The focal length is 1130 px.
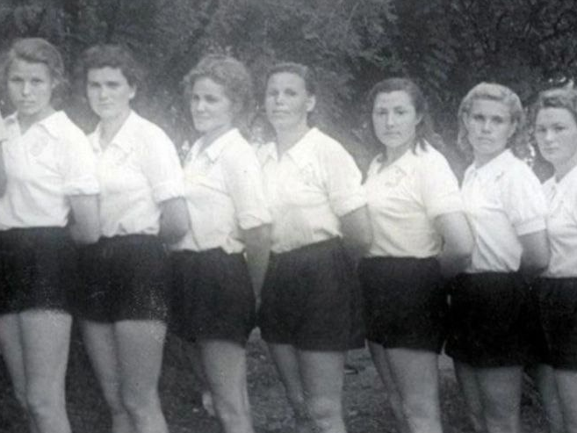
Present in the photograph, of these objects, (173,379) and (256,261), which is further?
(173,379)

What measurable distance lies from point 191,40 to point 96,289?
1464 millimetres

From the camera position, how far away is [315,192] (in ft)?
15.2

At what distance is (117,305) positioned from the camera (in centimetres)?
457

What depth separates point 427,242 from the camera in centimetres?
465

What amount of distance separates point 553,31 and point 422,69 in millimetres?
747

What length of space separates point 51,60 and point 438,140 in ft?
6.01

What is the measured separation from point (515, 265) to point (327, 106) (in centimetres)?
142

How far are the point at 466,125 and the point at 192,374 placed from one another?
257cm

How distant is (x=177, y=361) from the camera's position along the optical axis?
21.2 feet

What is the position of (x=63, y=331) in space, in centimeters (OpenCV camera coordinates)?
(-91, 46, 458)

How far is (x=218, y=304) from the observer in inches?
181

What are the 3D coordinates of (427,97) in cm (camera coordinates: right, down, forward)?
(74, -63, 608)

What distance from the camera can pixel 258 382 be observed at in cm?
745

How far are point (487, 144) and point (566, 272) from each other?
0.62m

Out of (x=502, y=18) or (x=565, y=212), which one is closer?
(x=565, y=212)

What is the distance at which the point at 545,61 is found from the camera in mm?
6130

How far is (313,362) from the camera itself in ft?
15.2

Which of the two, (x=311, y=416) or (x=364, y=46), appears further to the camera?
(x=364, y=46)

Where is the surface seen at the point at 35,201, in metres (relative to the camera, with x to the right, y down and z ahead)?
(-1.01, -0.06, 4.53)

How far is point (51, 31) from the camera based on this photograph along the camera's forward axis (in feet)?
17.3
